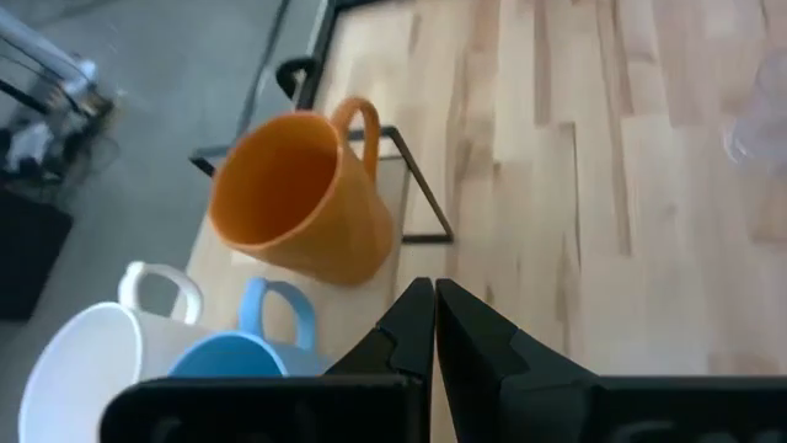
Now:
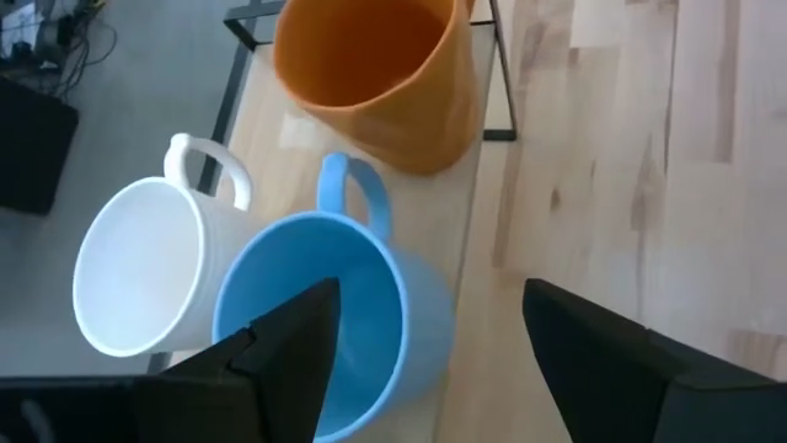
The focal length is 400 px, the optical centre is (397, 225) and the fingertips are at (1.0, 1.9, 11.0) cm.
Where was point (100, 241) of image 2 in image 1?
[53, 364]
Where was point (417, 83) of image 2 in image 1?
[312, 225]
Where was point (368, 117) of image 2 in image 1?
[278, 251]
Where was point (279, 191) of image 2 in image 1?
[230, 303]
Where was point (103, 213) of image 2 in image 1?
[60, 337]
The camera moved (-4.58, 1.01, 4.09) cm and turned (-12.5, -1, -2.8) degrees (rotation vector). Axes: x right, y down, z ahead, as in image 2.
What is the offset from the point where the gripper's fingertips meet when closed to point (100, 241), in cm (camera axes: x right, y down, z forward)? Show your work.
Match in image 1: (53, 364)
Lens distortion: small, but there's too little parallax to triangulate reliably
Depth by eye ≈ 20.0 cm
Right of the camera ≈ -15.1 cm
Down from the camera ≈ 0.8 cm
Offset = (right, down, depth) - fingertips = (-15.1, 0.8, 20.0) - (1.0, 1.9, 11.0) = (-16.1, -1.1, 9.0) cm
Between the fingers? no
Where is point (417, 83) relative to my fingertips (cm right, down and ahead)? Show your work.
Match in image 1: (312, 225)
Lens distortion: small
Without the rotation = (312, 225) rotated by (12.5, 1, 2.8) degrees = (320, 132)
Disparity in x = 320 - 417 = -97 px
Pixels from centre = 320 - 397 = -77 px
Depth = (focal length × move right - pixels from centre × move ahead) / disparity = (400 × (-4.58) - (-77) × 4.09) / (-97) = (-1832 - (-314.93)) / (-97) = -1517.07 / (-97) = 15.6 cm
Right of the camera = (x - centre x) × depth / focal length = (417 - 397) × 15.6 / 400 = 0.8 cm
Down from the camera = (y - centre y) × depth / focal length = (83 - 225) × 15.6 / 400 = -5.5 cm
Offset = (right, down, depth) - fingertips = (0.8, -5.5, 15.6) - (1.0, 1.9, 11.0) = (-0.2, -7.4, 4.6) cm
Between the fingers? no
